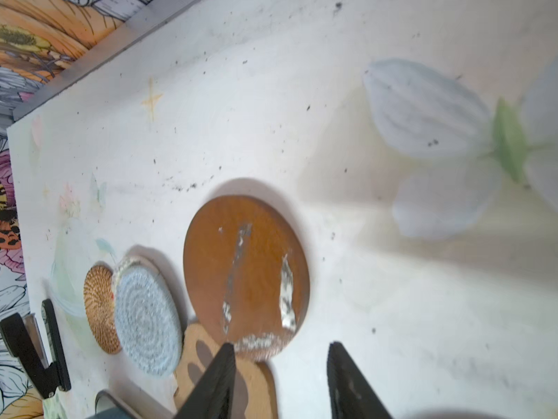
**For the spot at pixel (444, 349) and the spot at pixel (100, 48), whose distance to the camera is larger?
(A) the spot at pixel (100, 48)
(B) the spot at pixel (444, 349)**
(A) the spot at pixel (100, 48)

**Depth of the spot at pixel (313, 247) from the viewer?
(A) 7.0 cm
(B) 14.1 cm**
(B) 14.1 cm

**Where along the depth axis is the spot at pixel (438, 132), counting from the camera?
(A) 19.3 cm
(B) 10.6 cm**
(B) 10.6 cm

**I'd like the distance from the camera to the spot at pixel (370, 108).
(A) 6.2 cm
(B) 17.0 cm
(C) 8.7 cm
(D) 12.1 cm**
(D) 12.1 cm

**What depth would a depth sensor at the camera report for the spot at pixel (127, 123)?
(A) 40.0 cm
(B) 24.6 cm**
(B) 24.6 cm

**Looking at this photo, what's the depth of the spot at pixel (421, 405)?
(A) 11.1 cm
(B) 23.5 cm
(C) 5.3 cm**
(A) 11.1 cm

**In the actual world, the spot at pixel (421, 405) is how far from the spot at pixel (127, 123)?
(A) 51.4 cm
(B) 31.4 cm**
(B) 31.4 cm

